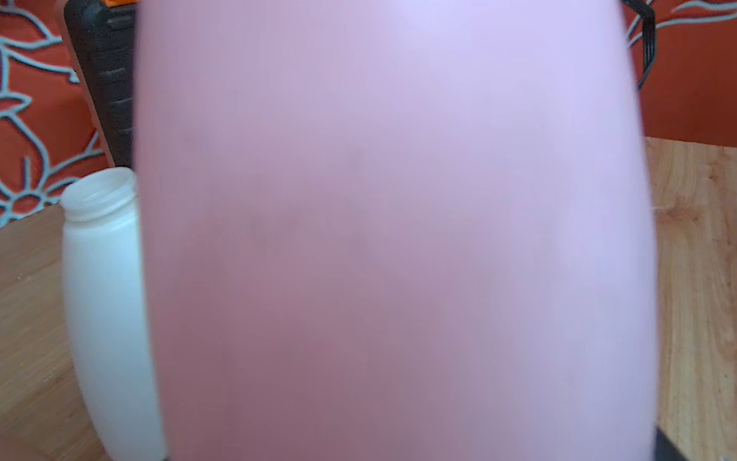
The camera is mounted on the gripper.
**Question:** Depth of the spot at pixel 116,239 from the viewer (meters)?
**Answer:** 0.18 m

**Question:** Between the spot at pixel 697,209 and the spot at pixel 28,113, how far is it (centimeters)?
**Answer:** 69 cm

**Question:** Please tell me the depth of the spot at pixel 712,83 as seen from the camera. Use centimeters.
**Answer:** 46 cm

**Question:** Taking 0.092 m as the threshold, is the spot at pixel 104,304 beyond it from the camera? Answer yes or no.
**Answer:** yes

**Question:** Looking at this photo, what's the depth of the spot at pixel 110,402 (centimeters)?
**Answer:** 20 cm

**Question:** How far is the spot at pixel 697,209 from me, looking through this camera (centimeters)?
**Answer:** 34 cm

